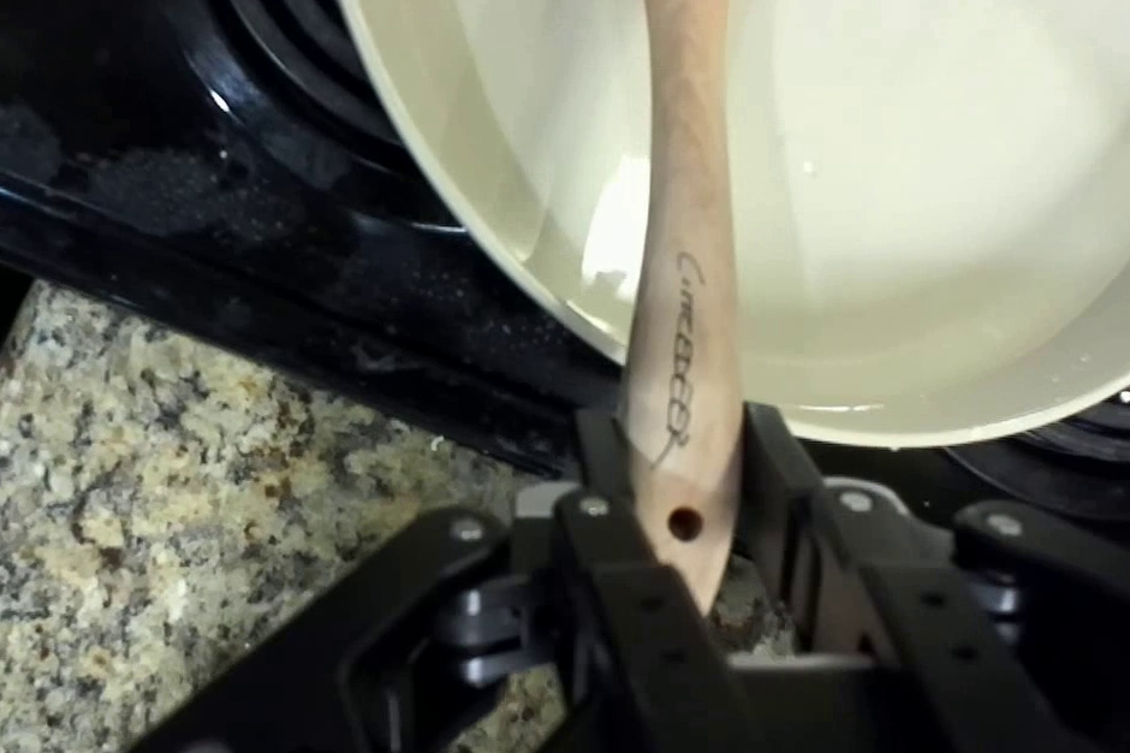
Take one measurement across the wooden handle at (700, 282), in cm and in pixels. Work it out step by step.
Actual size ≈ 1.9 cm
Endpoints: (641, 282), (735, 282)
Size in pixels = 735 − 641 = 94 px
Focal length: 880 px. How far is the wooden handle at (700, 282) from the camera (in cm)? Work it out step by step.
Distance from the camera = focal length × actual size ÷ size in pixels = 880 × 1.9 ÷ 94 = 17.8 cm
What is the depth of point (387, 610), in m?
0.103
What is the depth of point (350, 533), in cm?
30.3
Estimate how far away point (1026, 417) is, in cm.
22.4
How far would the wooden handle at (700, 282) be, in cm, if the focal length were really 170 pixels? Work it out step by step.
Distance from the camera = focal length × actual size ÷ size in pixels = 170 × 1.9 ÷ 94 = 3.4 cm
